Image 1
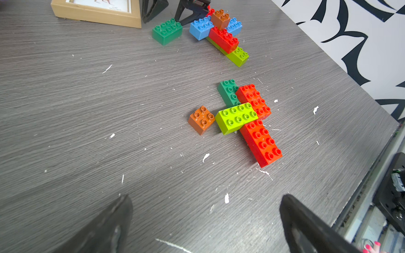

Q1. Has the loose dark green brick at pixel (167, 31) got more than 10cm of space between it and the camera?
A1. Yes

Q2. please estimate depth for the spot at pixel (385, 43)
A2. 47.1cm

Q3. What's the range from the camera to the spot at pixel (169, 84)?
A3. 28.0cm

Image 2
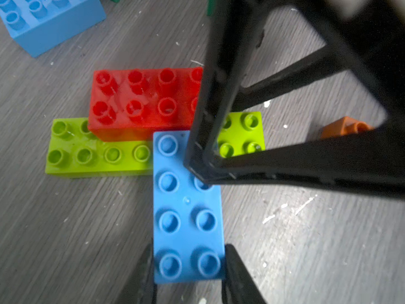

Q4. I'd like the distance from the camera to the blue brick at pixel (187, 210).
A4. 8.4cm

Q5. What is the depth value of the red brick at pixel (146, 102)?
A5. 9.5cm

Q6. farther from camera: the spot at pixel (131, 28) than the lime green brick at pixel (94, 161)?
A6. Yes

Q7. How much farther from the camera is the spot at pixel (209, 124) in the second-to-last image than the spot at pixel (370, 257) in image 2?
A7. 11.7cm

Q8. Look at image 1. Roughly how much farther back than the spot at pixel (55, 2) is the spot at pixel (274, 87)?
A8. 11.1cm

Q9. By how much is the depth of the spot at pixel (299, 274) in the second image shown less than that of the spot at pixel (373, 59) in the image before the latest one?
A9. 38.3cm

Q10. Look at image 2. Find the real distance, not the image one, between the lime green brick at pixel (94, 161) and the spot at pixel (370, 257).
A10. 17.8cm

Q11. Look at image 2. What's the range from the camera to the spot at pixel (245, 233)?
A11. 12.1cm

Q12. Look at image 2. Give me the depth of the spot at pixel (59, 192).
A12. 11.4cm

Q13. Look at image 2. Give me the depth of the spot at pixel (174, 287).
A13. 11.0cm

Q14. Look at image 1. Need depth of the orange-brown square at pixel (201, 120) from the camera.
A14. 24.4cm

